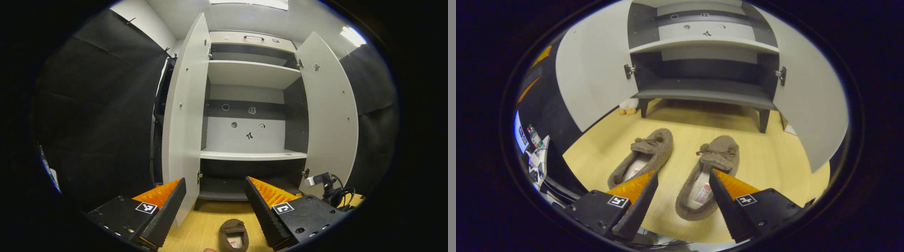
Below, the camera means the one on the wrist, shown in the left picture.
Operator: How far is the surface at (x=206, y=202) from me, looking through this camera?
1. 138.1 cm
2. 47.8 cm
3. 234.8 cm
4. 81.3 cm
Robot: 2
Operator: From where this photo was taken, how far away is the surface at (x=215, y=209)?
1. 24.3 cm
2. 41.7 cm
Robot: 2
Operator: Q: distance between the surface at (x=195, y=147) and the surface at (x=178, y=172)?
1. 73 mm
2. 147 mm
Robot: 2
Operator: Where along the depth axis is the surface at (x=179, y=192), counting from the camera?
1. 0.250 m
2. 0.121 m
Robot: 2
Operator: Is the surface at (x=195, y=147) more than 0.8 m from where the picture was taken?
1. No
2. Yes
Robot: 1
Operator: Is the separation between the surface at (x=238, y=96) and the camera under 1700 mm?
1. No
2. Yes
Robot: 2
